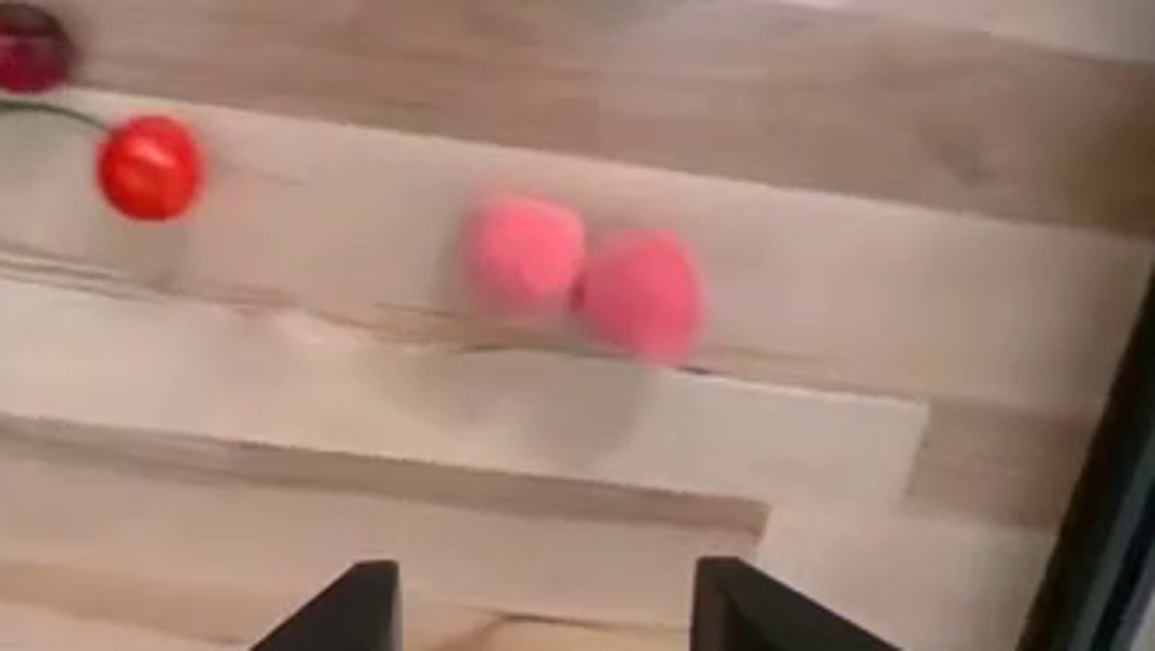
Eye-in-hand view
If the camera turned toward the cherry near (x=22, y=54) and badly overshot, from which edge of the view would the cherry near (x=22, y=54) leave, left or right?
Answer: Right
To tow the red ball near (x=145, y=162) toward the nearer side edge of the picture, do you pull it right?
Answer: No
